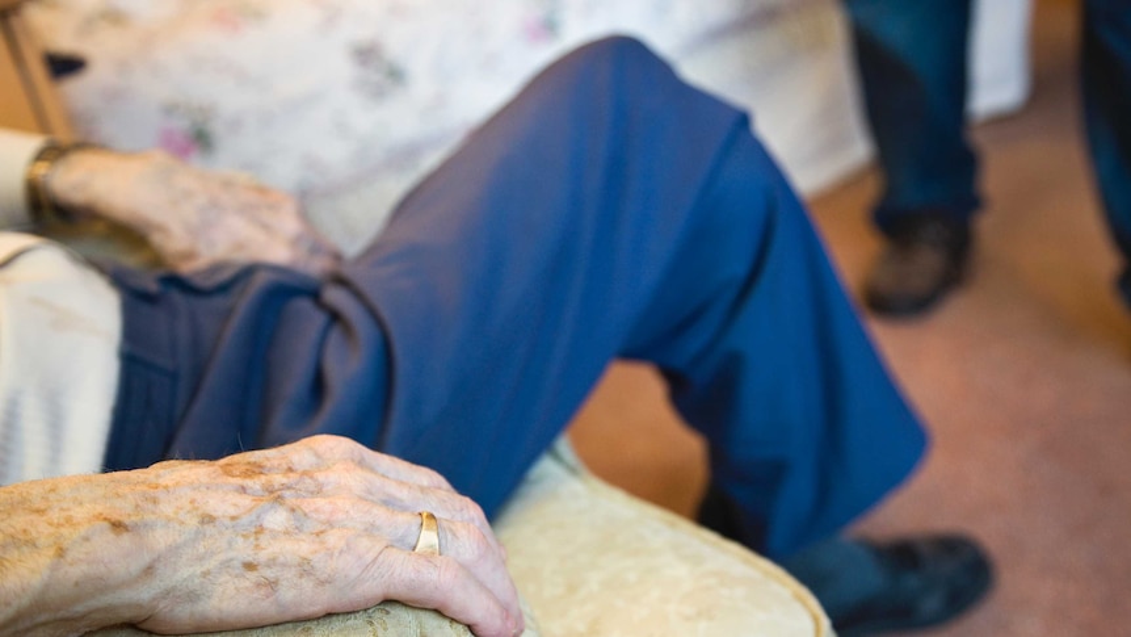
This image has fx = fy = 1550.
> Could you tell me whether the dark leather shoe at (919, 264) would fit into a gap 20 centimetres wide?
Yes
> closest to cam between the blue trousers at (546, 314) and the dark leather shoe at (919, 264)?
blue trousers
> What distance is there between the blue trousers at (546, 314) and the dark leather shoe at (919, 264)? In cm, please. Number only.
88.1
